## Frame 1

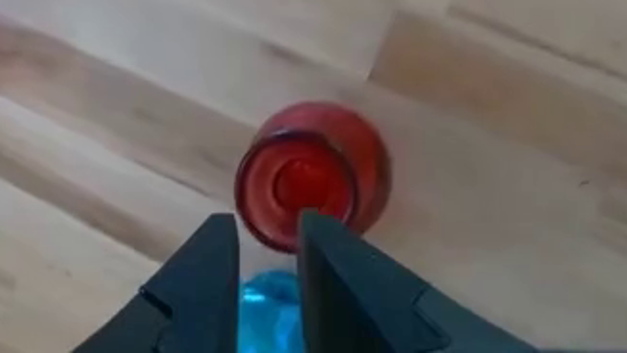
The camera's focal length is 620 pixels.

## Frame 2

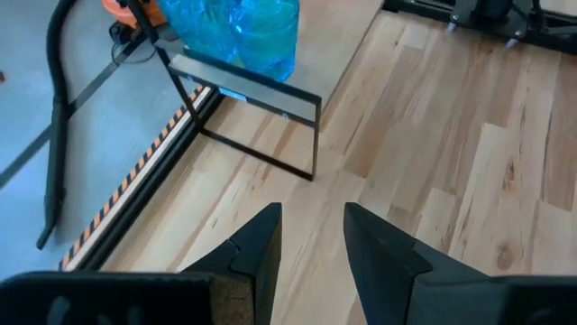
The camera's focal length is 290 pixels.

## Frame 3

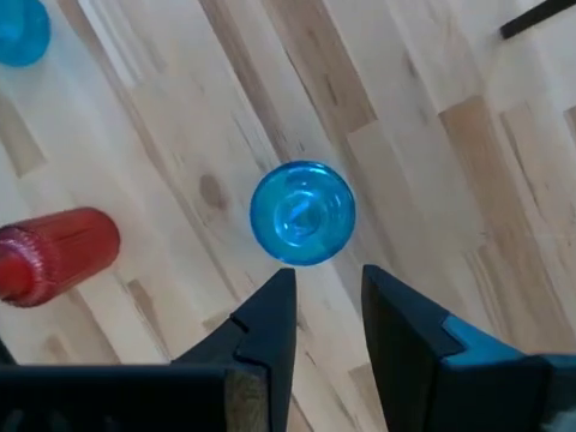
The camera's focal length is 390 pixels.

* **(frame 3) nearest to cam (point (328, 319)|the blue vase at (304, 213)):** the blue vase at (304, 213)
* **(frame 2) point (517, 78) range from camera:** 493 mm
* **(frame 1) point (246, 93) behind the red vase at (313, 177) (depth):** 104 mm
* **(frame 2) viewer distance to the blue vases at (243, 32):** 272 mm
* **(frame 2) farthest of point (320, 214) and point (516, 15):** point (516, 15)
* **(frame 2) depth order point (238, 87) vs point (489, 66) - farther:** point (489, 66)
